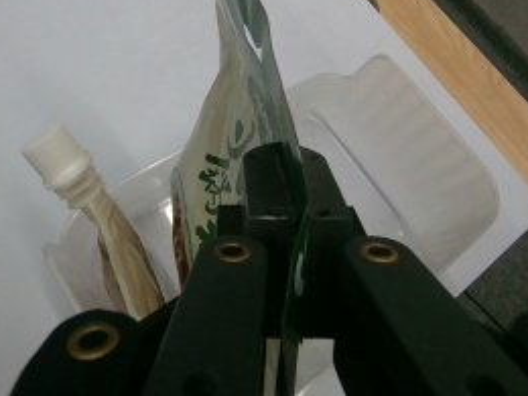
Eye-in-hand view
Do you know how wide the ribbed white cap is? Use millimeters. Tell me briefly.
Roughly 16 mm.
